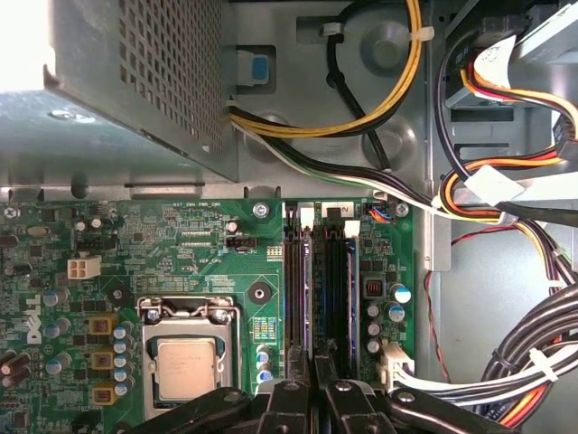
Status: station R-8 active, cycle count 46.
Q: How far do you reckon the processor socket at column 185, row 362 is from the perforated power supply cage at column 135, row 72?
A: About 0.153 m
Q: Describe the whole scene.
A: The inside of an open metal computer case is seen from above, with a green motherboard in the lower left. A processor sits in its metal frame beside upright memory modules, and a perforated metal box is at the upper left. Bundles of black, yellow, white and red cables run down the right side, and a black gripper reaches in from the bottom edge.
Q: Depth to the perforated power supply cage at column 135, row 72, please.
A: About 0.069 m
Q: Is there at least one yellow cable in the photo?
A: Yes, there is.
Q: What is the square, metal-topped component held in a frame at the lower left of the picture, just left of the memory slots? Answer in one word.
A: Processor
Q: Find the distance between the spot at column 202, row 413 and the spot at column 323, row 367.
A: About 0.050 m
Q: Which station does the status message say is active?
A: R-8
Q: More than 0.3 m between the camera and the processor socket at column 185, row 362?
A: No
